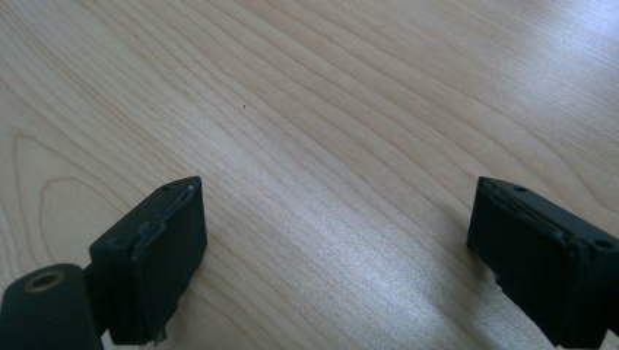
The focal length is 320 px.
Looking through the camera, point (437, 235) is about 102 mm away.
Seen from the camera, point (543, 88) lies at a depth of 131 mm.
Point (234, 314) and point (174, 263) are 31 mm apart.
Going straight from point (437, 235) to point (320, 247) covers 38 mm.
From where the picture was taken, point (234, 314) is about 91 mm away.
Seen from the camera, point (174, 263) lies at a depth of 70 mm.
